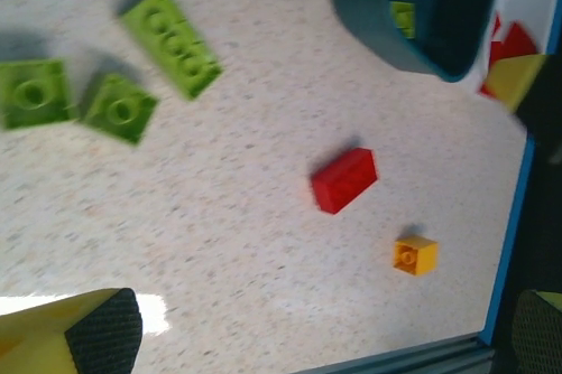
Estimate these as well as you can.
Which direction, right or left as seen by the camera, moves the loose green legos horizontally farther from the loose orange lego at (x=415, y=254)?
left
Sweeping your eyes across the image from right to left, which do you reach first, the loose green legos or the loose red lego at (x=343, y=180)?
the loose red lego
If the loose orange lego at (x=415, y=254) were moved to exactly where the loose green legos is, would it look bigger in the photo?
yes
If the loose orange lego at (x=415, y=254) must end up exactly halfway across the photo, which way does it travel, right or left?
left
